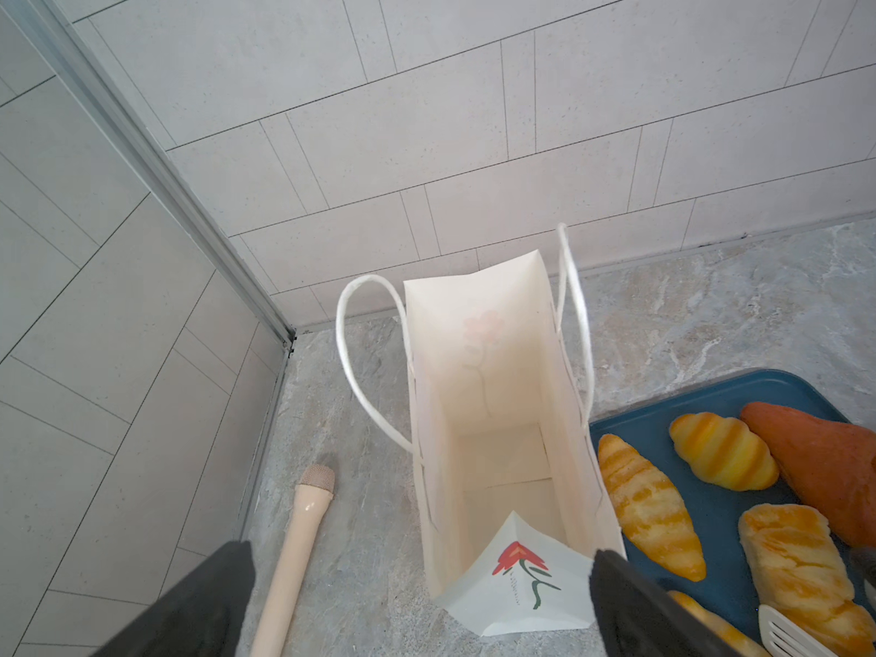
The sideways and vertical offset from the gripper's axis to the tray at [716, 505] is 307 millimeters to the right and 215 millimeters down.
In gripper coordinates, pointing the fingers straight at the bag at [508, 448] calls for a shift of 112 millimeters to the right and 223 millimeters down.
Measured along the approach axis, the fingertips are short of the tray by 205 millimeters.
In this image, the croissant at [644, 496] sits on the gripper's right.
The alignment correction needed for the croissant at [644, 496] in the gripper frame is 220 millimeters to the right and 193 millimeters down.
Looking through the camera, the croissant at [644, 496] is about 358 millimeters away.
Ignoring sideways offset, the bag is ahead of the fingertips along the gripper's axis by 297 millimeters.
